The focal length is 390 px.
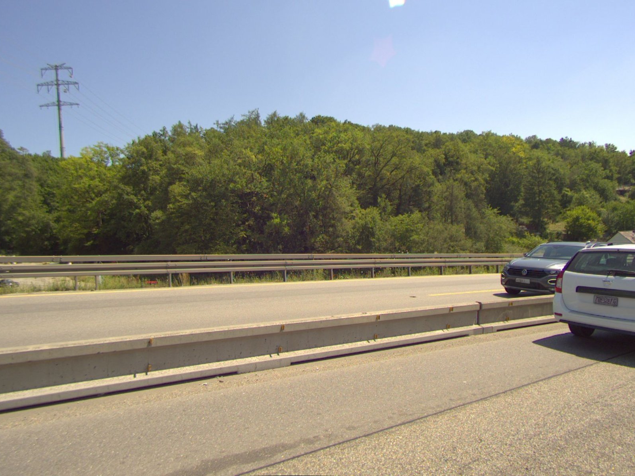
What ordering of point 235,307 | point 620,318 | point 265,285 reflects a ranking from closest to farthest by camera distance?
1. point 620,318
2. point 235,307
3. point 265,285

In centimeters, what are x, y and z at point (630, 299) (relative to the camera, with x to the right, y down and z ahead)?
(385, 73, 504)

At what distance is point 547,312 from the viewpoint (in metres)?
5.80

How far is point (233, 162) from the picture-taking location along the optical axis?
6024 cm

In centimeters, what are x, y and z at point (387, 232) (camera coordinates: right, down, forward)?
(1126, -88, 6357)

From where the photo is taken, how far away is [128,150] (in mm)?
72854

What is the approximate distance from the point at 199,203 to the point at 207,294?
189 ft

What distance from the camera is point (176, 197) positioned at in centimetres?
6663

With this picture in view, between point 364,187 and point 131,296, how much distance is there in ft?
239

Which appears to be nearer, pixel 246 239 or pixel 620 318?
pixel 620 318

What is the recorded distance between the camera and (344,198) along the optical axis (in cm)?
6410

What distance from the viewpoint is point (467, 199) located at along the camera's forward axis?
72371 mm

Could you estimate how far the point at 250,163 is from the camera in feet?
199

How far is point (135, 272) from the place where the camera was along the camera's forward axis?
1254cm

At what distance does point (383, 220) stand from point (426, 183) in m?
18.2

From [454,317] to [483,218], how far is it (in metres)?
77.4

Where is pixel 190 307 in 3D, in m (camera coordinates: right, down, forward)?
(-2.59, 1.36, 7.83)

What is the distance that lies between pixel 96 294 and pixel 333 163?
5660cm

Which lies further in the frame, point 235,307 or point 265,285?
point 265,285

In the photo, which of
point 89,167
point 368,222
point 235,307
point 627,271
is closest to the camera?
point 627,271

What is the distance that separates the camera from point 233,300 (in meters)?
8.77

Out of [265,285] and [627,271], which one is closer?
[627,271]

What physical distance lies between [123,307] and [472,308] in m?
6.55
